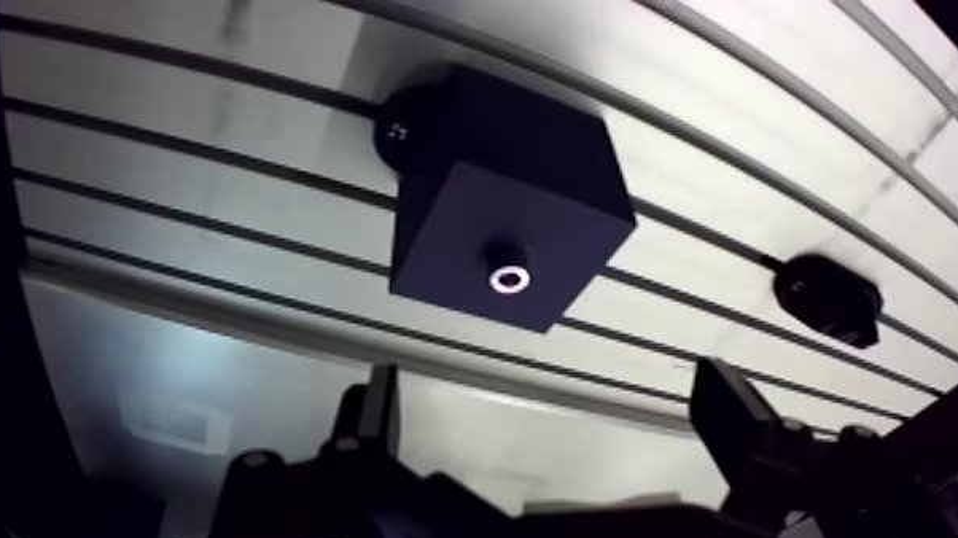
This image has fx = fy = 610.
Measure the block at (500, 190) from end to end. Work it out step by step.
Actual size ≈ 10.1 cm
Endpoints: (466, 314), (529, 89)
Size in pixels = √((529 − 466)² + (314 − 89)²) = 234 px
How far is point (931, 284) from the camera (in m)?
0.340
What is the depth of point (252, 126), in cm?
27.0
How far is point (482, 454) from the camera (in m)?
0.504
